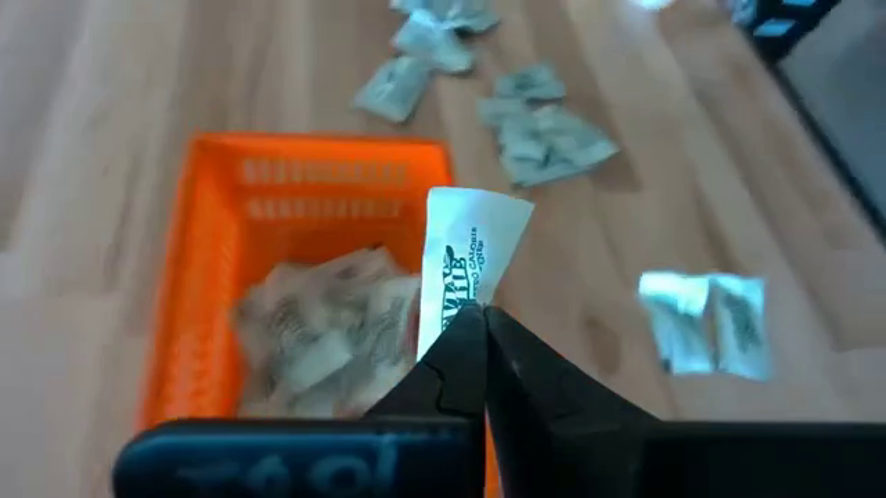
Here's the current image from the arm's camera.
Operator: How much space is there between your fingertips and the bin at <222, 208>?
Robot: Roughly 15.7 centimeters
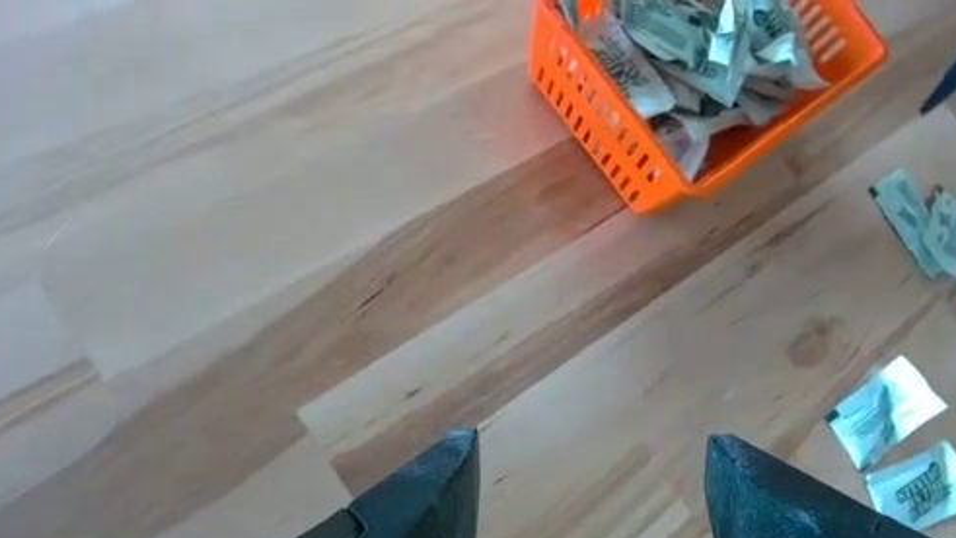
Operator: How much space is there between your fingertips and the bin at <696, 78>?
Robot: Roughly 23.2 centimeters
